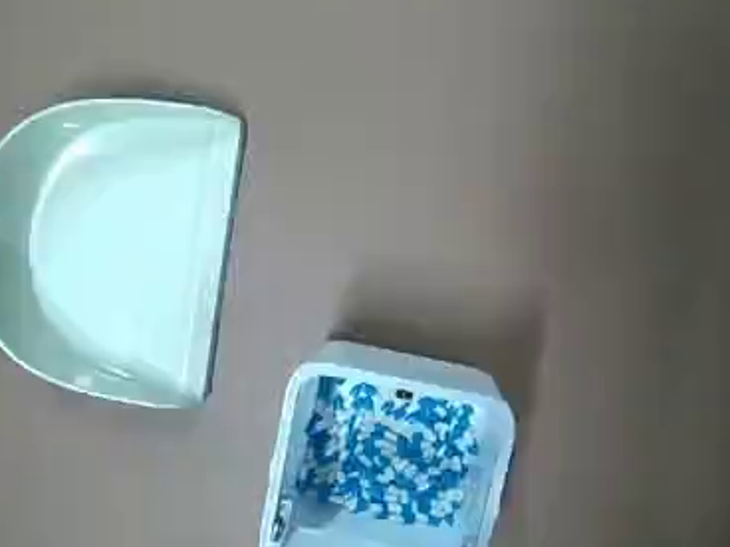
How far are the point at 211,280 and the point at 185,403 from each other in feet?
0.337

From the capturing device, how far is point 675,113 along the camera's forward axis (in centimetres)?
57.8

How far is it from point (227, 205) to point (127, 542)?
0.294 m

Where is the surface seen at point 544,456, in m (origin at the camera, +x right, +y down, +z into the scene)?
(0.145, 0.148, 0.606)

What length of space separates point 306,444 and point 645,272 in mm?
299

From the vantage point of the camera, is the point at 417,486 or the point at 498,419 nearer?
the point at 498,419

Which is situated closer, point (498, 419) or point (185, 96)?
point (498, 419)

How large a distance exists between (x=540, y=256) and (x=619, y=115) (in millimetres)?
121

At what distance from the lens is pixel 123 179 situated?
61.4 centimetres

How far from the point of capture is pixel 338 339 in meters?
0.612

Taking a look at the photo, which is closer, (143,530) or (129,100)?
(129,100)

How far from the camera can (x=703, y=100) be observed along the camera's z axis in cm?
57.6

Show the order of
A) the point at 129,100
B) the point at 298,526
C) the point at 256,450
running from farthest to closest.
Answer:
the point at 256,450 → the point at 129,100 → the point at 298,526

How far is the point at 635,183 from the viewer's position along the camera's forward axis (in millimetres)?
584

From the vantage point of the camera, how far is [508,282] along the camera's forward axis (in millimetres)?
598

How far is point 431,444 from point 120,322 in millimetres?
267

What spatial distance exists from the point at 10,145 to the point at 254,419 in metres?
0.282

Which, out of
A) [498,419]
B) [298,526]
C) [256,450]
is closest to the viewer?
[498,419]

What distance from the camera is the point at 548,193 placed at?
590mm

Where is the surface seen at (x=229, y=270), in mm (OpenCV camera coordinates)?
(-107, -2, 614)

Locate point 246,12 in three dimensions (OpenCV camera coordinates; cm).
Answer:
(-8.9, -19.6, 59.9)

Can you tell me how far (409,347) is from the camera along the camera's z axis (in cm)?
60.8

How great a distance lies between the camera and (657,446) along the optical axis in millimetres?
598
